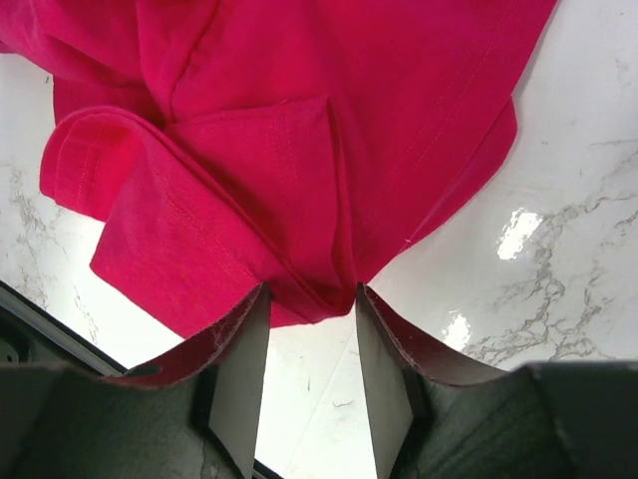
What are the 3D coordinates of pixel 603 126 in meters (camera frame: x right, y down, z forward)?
(0.114, -0.046, 0.154)

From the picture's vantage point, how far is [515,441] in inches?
1.45

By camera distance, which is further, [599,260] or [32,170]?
[32,170]

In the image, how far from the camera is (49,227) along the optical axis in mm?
289

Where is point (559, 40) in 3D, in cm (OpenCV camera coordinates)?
(9.6, -7.9, 15.3)

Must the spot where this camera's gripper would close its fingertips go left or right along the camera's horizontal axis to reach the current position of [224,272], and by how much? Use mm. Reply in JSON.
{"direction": "left", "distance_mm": 36}

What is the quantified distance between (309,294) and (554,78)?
0.13 metres

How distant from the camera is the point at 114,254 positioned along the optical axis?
18.2 cm

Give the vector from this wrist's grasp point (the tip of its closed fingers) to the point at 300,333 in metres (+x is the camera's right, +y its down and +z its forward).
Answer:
(-0.008, 0.034, 0.079)

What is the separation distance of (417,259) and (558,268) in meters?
0.06

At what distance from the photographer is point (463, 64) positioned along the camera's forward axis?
150 millimetres

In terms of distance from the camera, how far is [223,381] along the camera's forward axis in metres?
0.07

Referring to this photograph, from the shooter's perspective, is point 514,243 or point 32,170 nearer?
point 514,243

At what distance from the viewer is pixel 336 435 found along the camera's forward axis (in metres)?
0.24

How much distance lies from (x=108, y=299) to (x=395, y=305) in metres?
0.21

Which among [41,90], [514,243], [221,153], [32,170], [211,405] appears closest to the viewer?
[211,405]

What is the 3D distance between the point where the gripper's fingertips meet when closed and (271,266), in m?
0.02

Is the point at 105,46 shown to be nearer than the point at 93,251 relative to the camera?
Yes

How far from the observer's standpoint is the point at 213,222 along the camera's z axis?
15.5cm

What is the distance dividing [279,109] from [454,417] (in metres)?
0.12

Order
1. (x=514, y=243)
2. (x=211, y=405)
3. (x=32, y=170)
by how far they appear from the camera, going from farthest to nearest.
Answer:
(x=32, y=170) > (x=514, y=243) > (x=211, y=405)

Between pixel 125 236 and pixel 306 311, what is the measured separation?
0.09 metres

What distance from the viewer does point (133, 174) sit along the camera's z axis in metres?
0.19

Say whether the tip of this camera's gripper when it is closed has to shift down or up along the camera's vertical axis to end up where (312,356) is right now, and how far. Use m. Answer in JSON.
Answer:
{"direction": "down", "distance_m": 0.047}

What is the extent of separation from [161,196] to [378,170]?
90 mm

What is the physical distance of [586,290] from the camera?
0.17m

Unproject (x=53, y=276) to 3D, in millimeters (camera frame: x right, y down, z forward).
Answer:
(-205, 28, 300)
